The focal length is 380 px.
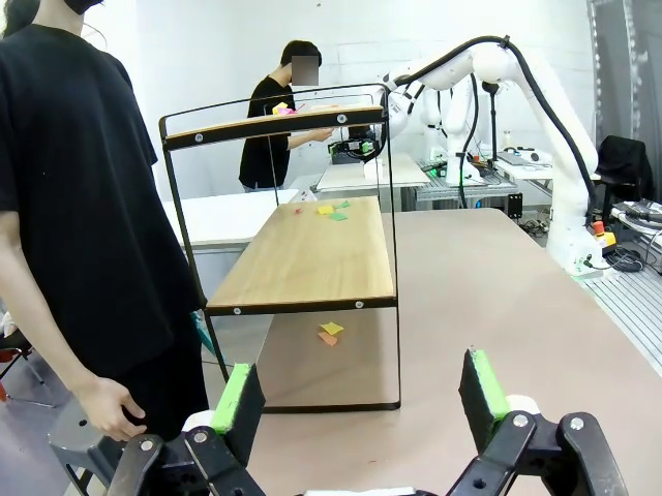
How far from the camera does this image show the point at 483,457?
76 millimetres

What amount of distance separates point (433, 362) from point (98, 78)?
714 mm

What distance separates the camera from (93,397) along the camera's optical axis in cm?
48.5

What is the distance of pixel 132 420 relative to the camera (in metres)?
0.564

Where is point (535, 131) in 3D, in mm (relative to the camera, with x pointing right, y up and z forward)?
(2059, 1239, 3265)

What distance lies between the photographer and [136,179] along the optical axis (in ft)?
1.948

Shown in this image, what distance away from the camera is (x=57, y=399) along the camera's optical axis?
1.564m

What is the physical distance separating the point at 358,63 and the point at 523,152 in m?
1.752

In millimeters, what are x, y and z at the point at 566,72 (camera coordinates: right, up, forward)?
(2473, 1913, 3067)

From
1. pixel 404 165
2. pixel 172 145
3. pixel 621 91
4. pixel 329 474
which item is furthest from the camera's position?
pixel 621 91

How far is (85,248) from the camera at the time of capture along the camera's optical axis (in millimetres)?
492

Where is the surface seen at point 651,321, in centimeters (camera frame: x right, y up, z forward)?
(78.6, -16.7, 66.7)

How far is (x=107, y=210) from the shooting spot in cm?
52.0

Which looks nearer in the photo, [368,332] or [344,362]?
[344,362]

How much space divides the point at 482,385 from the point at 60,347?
0.585m

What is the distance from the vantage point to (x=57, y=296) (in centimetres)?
46.5

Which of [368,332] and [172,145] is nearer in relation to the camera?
[172,145]

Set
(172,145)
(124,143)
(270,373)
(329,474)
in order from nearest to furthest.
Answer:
(172,145) < (329,474) < (270,373) < (124,143)

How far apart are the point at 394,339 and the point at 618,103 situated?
3873 millimetres

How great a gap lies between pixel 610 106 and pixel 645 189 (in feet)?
5.828

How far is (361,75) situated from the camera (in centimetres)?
326.2

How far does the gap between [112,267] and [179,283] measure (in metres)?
0.170
